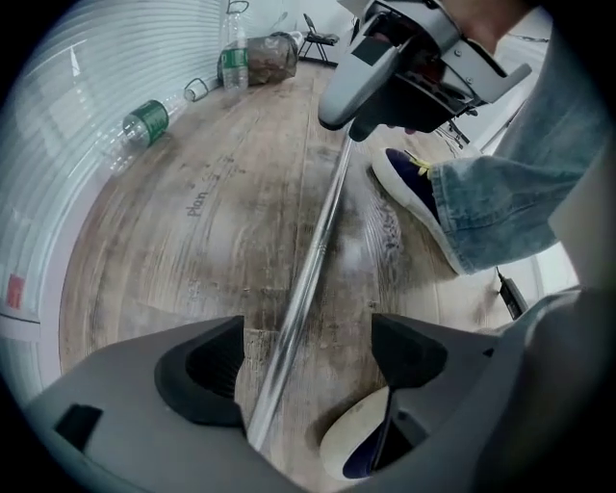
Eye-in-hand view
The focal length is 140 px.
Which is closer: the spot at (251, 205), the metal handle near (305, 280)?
The metal handle near (305, 280)
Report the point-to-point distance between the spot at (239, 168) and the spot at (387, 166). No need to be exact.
23 cm
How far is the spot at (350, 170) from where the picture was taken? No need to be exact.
22 cm
